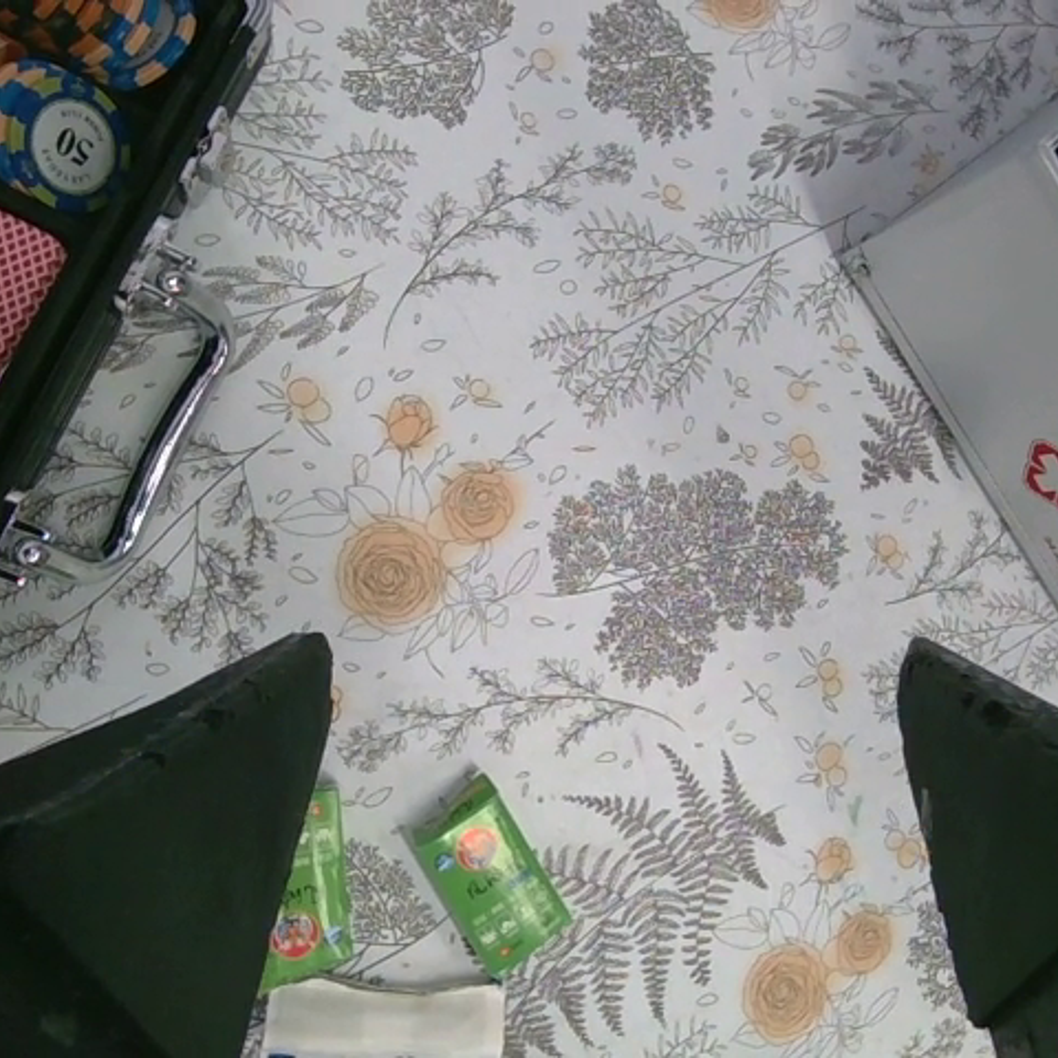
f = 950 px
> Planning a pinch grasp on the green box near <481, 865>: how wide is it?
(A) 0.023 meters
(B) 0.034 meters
B
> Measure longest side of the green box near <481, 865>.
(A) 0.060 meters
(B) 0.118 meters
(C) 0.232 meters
A
